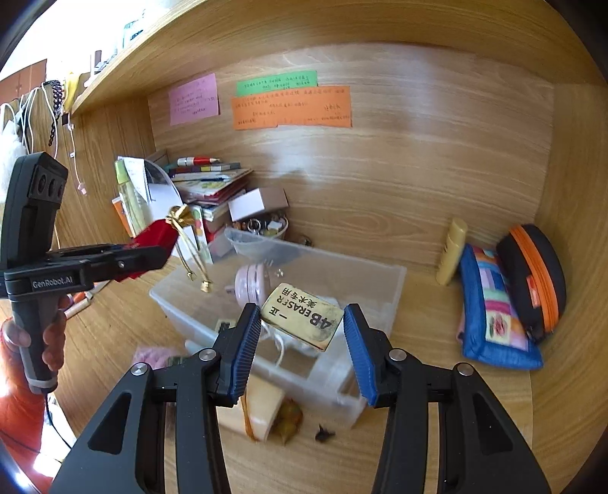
Query: Guess how far pixel column 425, row 266 is from the lens. Report lengths in m.
Result: 0.358
Query: For this image, determine the depth of pixel column 355, row 136. Report lengths in m.
Result: 0.303
Query: i need the depth for pixel column 294, row 447
Report lengths in m.
Result: 0.159
Query: Say how far pixel column 339, row 198 is from pixel column 159, row 77. Report lengths in m.
Result: 0.390
Query: Let me know the depth of pixel column 335, row 434. Report lengths in m.
Result: 0.167
Query: depth of pixel column 159, row 77
Report lengths in m.
Result: 0.266
